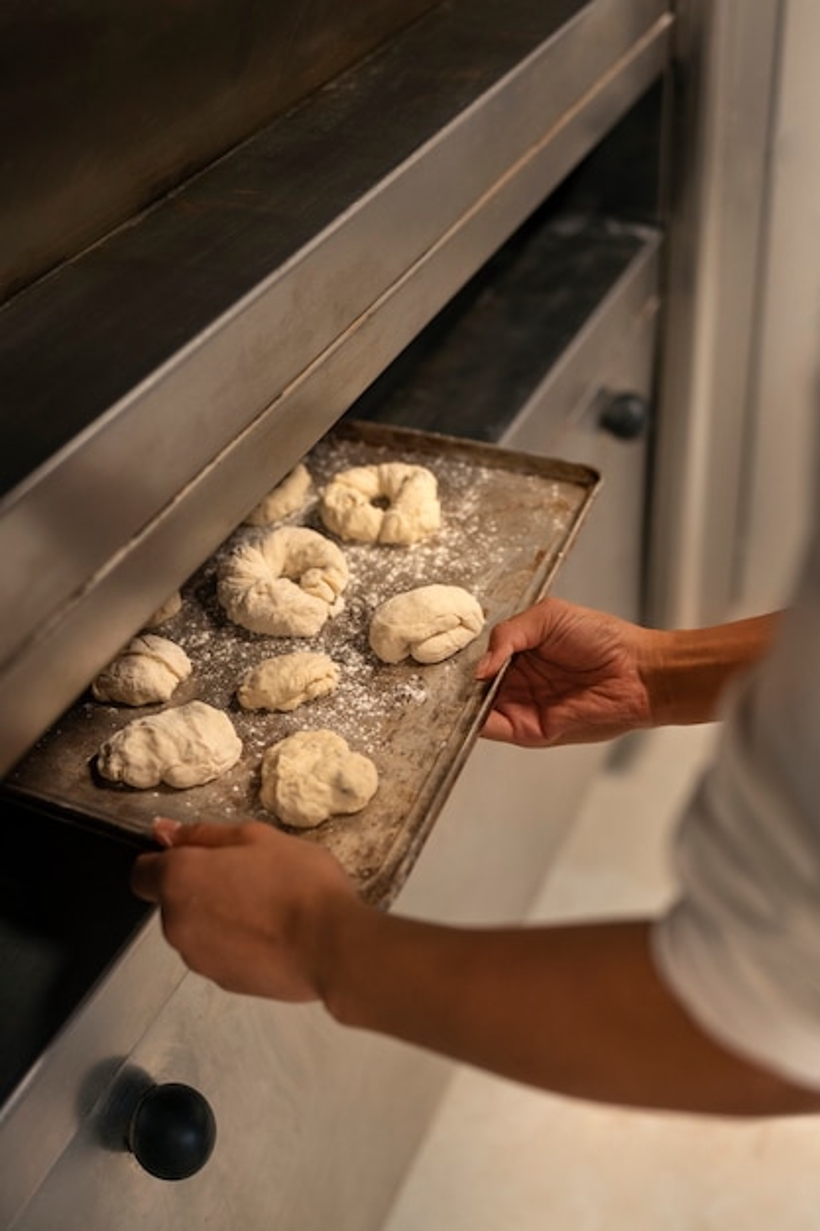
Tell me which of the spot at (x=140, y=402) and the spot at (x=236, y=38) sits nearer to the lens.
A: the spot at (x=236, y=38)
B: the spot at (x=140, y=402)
B
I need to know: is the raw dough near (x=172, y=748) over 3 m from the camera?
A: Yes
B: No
B
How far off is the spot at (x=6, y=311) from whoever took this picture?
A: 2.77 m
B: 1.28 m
B
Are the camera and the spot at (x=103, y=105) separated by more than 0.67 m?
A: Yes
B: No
A
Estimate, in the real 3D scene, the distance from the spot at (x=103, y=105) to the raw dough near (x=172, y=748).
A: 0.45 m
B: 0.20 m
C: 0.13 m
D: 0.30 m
A
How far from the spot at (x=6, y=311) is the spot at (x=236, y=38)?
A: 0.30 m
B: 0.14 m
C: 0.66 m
A
